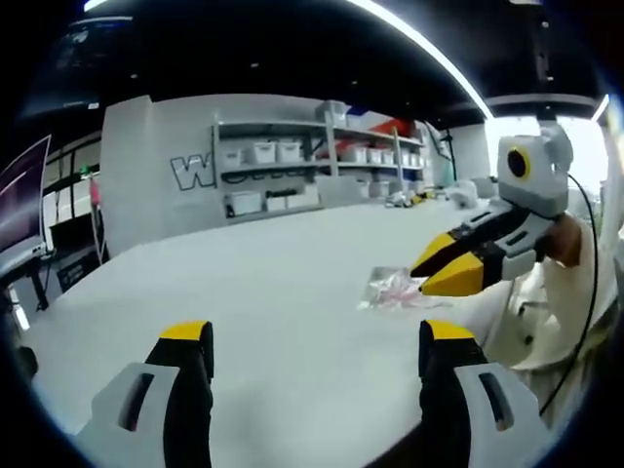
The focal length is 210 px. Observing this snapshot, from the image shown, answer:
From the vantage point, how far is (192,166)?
7.520ft

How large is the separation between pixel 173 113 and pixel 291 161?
1887 millimetres

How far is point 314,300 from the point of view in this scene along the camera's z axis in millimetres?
243

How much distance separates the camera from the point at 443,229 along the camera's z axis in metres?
0.508

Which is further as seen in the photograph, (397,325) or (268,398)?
(397,325)

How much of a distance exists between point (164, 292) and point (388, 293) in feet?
1.155

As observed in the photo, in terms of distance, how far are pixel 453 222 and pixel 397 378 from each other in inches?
24.82

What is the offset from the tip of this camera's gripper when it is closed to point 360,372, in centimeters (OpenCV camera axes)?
(3.5, 5.1, 0.0)

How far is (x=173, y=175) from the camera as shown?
2.140 m

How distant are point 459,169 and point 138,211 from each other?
6515 millimetres

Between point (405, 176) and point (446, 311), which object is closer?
point (446, 311)

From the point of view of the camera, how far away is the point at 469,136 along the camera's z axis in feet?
12.262

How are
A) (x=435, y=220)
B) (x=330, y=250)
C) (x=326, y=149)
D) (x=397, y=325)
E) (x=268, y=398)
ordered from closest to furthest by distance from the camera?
(x=268, y=398)
(x=397, y=325)
(x=330, y=250)
(x=435, y=220)
(x=326, y=149)

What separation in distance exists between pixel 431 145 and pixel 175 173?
5.021 m

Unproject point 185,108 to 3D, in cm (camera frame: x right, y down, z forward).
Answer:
(-182.3, -175.8, 207.0)

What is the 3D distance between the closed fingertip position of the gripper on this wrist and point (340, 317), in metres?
0.090

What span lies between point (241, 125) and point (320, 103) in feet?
6.045

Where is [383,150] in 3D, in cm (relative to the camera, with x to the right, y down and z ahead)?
(111.6, -137.6, 308.4)

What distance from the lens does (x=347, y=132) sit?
278.6 centimetres

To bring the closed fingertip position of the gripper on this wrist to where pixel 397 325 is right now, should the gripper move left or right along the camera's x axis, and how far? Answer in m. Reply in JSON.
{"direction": "right", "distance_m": 0.080}

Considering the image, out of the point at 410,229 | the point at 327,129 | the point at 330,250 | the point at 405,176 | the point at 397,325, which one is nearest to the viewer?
the point at 397,325

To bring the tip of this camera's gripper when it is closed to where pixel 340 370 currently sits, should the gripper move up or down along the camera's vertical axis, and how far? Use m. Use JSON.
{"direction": "down", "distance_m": 0.051}

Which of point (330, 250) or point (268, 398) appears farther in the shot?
point (330, 250)

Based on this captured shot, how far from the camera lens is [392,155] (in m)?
3.191

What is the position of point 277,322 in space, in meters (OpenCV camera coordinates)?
(-0.041, 0.093, 0.203)

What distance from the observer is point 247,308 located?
0.234 metres

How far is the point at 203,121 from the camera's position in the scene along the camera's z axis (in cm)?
226.1
